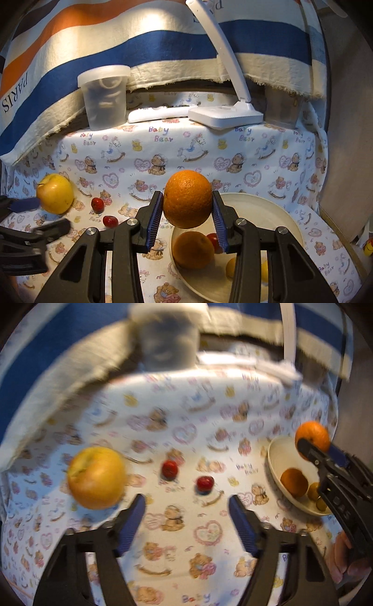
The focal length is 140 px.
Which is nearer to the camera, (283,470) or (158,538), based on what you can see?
(158,538)

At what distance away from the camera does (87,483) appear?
0.425 ft

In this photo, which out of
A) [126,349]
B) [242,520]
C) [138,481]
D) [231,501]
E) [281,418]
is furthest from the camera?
[281,418]

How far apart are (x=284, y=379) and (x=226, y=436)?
0.496 feet

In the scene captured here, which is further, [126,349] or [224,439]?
[224,439]

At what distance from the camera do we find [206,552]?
0.140m

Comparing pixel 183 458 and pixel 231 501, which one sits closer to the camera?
pixel 231 501

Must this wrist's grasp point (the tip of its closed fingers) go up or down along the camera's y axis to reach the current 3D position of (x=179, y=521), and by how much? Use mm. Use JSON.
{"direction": "down", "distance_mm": 46}

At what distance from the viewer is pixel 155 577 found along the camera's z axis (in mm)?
117

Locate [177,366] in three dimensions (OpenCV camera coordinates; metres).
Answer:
(-0.012, -0.119, 0.157)

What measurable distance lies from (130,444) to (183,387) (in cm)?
11.2

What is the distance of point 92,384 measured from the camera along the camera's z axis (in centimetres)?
13.2

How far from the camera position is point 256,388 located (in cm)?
18.1

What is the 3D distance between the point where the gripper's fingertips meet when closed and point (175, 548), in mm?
73

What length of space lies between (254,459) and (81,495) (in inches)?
11.04

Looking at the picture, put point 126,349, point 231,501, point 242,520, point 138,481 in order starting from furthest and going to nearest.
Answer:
1. point 138,481
2. point 126,349
3. point 231,501
4. point 242,520

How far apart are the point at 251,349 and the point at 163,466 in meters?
0.317

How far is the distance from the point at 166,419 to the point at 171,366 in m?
0.073

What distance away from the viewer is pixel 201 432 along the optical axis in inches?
8.61

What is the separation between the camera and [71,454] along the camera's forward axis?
0.593ft

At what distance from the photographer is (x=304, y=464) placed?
0.228 m

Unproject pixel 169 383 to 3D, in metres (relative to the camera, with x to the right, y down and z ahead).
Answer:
(-0.020, -0.091, 0.155)

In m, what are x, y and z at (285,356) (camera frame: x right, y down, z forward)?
(0.221, -0.229, 0.197)

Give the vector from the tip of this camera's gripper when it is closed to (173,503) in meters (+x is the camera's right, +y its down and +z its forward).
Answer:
(-0.017, 0.027, 0.060)

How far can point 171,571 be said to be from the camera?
123mm

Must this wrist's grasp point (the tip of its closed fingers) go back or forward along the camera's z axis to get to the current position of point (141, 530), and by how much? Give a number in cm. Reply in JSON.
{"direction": "forward", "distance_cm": 3.0}

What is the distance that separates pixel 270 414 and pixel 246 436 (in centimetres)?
6.6
